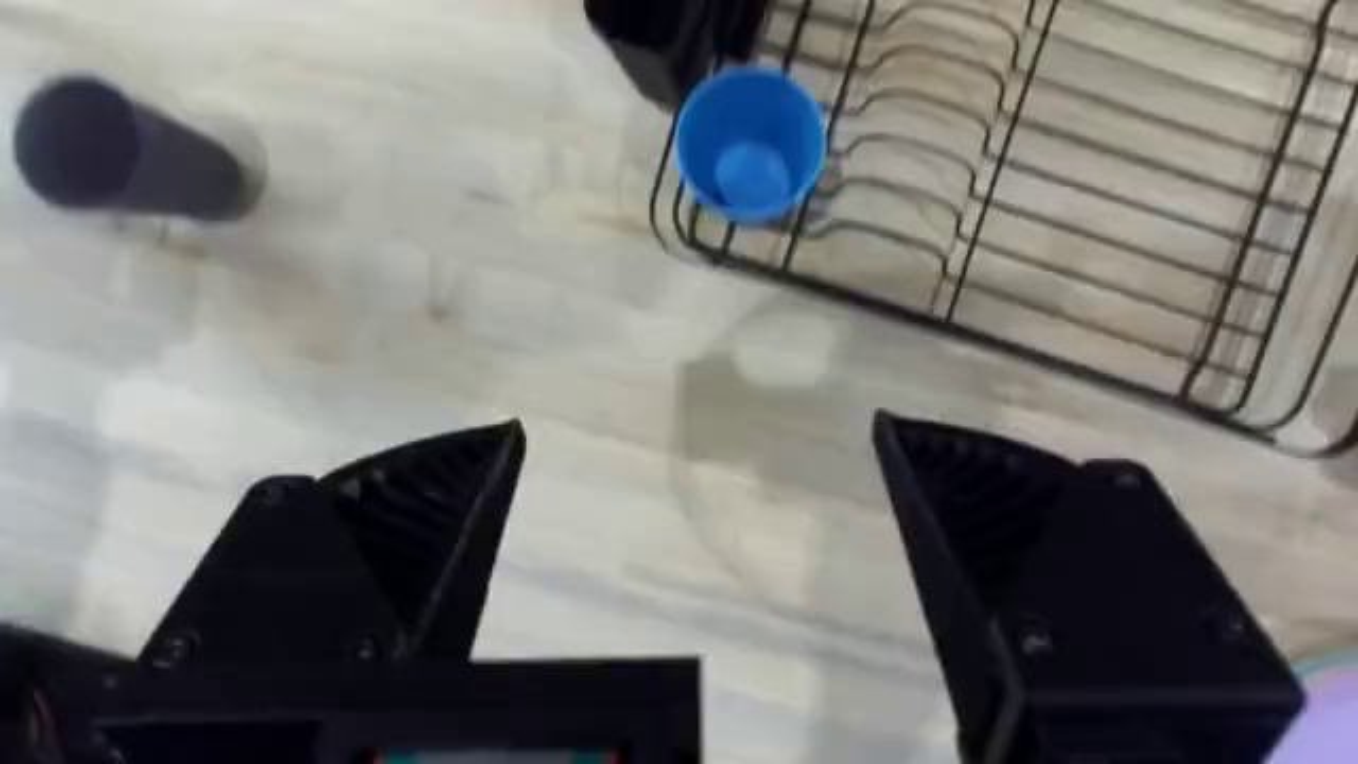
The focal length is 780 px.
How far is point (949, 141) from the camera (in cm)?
50.5
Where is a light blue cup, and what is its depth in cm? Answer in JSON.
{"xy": [752, 124], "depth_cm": 46.2}
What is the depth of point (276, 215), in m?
0.527
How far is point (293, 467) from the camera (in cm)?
53.6
